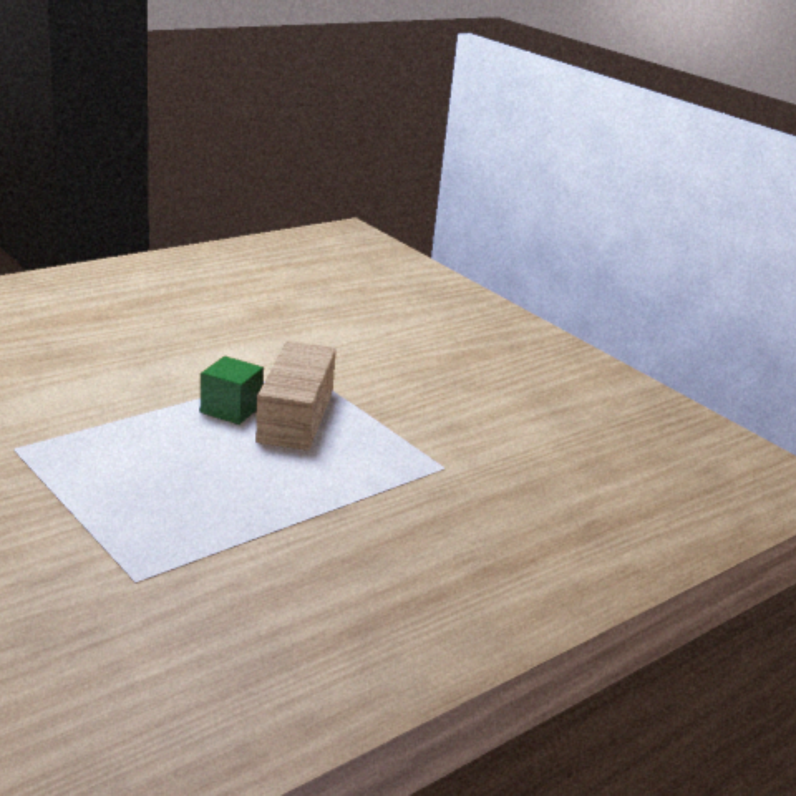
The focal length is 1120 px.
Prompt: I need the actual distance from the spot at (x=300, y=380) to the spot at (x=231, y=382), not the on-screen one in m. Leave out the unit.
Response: 0.058

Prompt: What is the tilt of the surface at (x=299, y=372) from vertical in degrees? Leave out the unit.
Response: 90

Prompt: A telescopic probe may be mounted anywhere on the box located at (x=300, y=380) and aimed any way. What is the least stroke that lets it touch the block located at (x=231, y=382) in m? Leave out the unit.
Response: 0.009

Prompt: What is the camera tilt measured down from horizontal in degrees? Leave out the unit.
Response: 28

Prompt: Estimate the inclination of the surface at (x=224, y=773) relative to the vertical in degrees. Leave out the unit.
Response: 90

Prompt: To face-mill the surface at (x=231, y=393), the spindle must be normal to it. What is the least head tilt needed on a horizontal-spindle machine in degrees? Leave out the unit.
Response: 0

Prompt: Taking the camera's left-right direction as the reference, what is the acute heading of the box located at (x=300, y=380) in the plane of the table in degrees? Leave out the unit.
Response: 83

